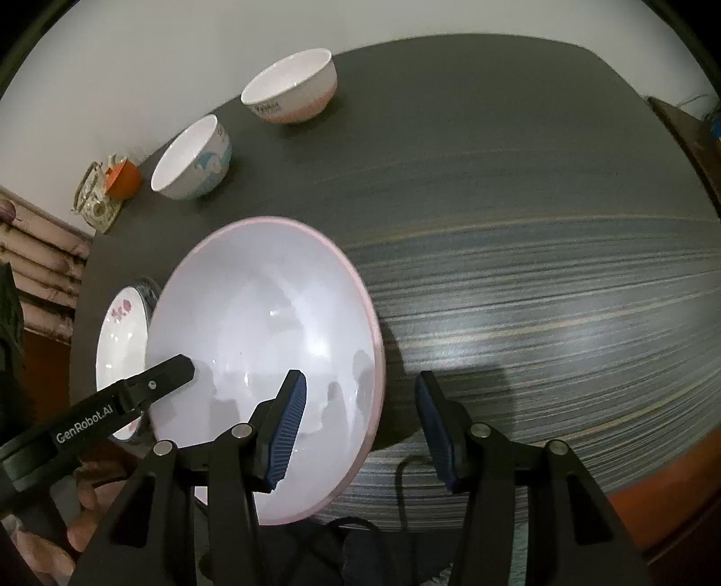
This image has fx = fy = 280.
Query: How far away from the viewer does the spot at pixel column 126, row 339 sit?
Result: 24.4 cm.
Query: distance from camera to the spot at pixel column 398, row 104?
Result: 23.2 cm.
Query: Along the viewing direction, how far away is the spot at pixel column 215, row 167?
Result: 24.6 cm.
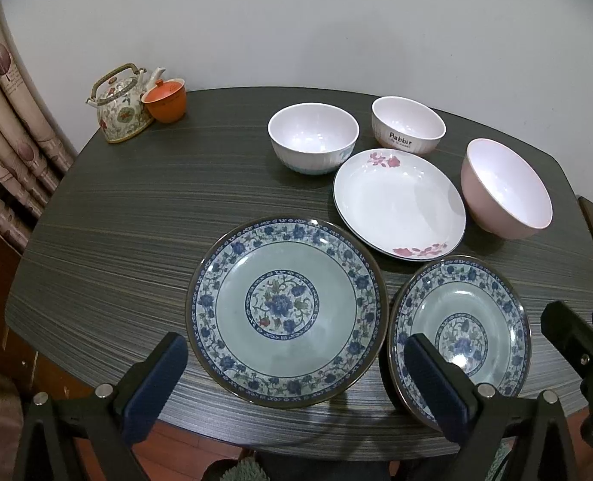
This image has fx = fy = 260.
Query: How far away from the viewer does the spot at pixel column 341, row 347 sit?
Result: 22.4 cm.
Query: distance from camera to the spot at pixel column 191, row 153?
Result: 37.3 cm.
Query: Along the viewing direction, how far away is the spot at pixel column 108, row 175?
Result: 36.3 cm.
